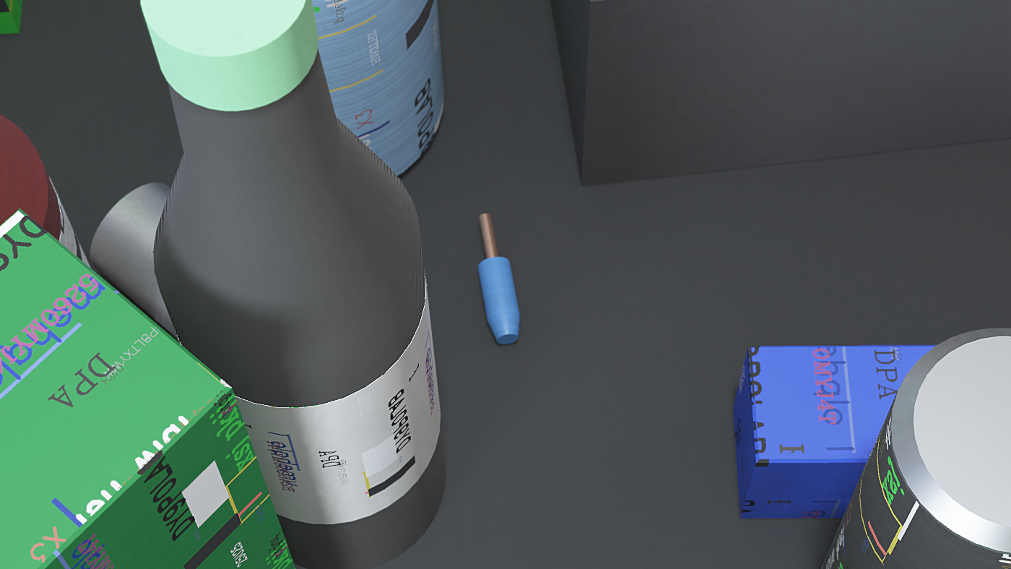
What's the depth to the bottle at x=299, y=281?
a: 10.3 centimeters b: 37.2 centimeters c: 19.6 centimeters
b
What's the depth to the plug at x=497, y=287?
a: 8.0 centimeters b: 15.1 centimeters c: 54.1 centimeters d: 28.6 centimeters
c
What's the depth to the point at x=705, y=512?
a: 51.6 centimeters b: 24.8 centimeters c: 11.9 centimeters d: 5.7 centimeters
a
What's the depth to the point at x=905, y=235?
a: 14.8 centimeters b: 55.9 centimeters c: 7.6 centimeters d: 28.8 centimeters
b
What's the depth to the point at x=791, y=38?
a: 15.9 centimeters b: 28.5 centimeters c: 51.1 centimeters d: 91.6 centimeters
c
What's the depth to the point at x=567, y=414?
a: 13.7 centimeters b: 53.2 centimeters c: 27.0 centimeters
b
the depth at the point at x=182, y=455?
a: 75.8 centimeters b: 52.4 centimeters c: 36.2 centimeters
c
